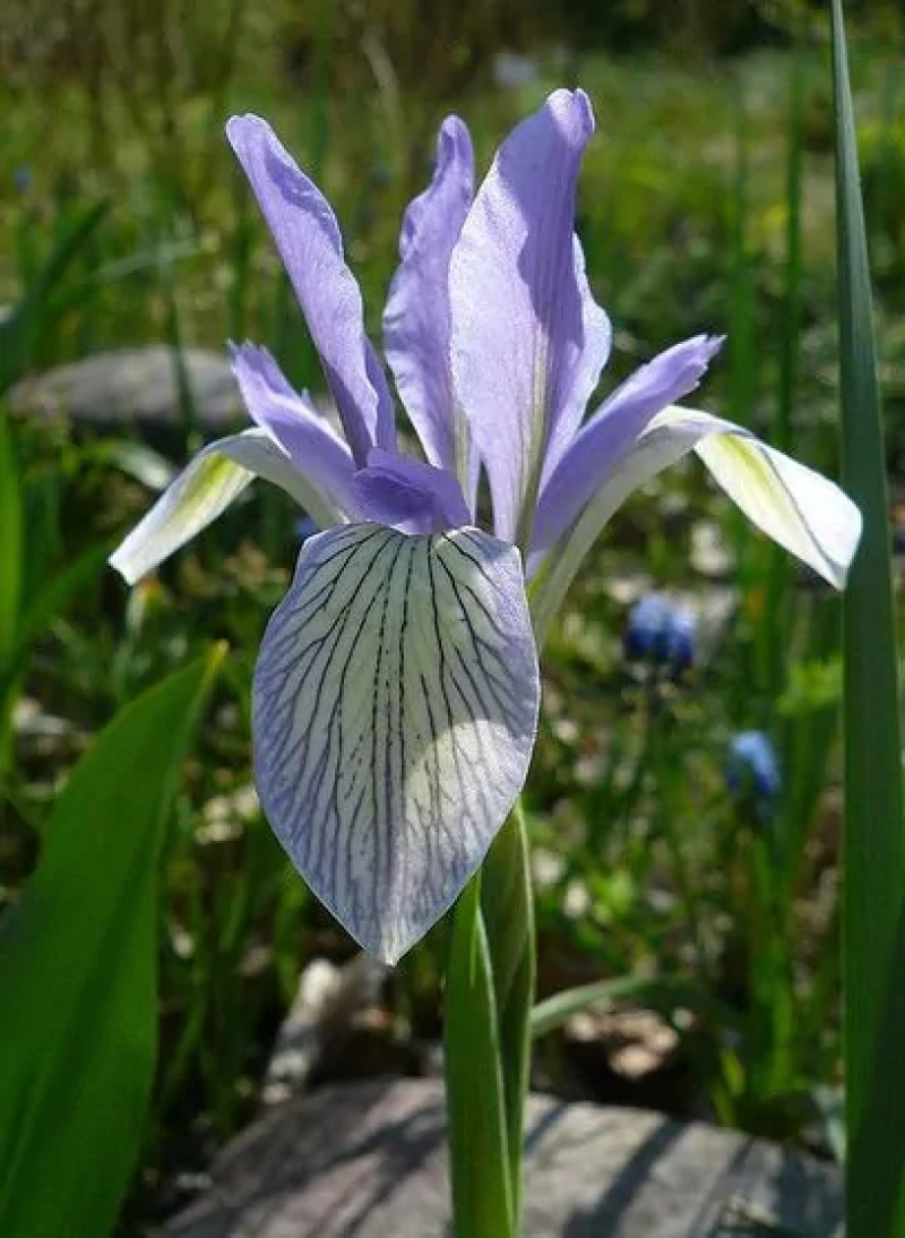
Check whether the width of the iris flower at (x=408, y=530) is under 5.1 cm. Reply YES or NO. NO.
Depth of the iris flower at (x=408, y=530) from the viewer? 22 cm.
